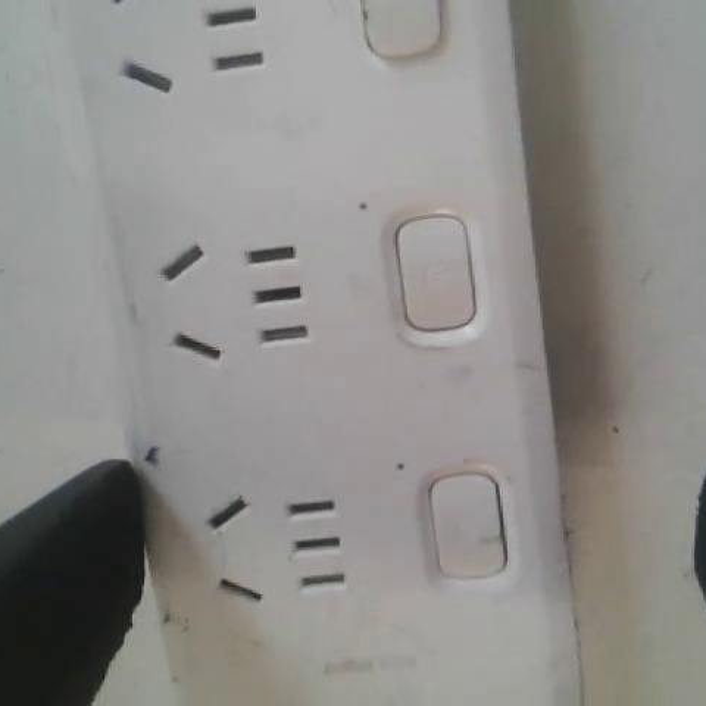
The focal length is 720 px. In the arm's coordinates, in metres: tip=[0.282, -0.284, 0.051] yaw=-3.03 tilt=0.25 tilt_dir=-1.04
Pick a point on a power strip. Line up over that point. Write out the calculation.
Power strip: pixel (309, 161)
Going straight down, the gripper lands at: (423, 513)
Offset right in the picture: about -0.016 m
Offset up in the picture: about 0.056 m
Picture right, in the arm's axes = (cos(yaw), sin(yaw)) = (cos(-3.03), sin(-3.03)) = (-0.994, -0.111)
Picture up, in the arm's axes = (-sin(yaw), cos(yaw)) = (0.111, -0.994)
Move = offset right * picture right + offset up * picture up = -0.016 * (-0.994, -0.111) + 0.056 * (0.111, -0.994) = (0.022, -0.054) m
New position = tip + move = (0.282, -0.284) + (0.022, -0.054) = (0.304, -0.338) m
Length of the move = sqrt(0.022^2 + (-0.054)^2) = 0.058 m
Lined up to begin with (within 0.02 m)? 0.058 >= 0.02, so no
